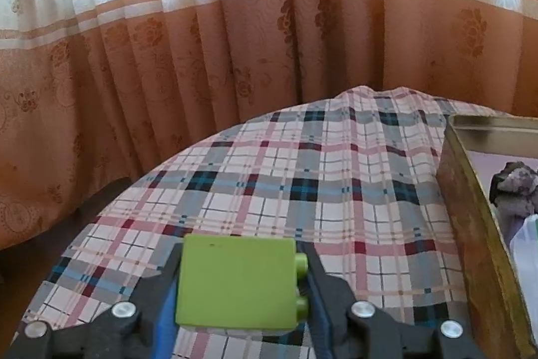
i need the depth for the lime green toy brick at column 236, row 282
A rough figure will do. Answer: 9 centimetres
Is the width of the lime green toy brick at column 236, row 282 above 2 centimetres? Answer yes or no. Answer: yes
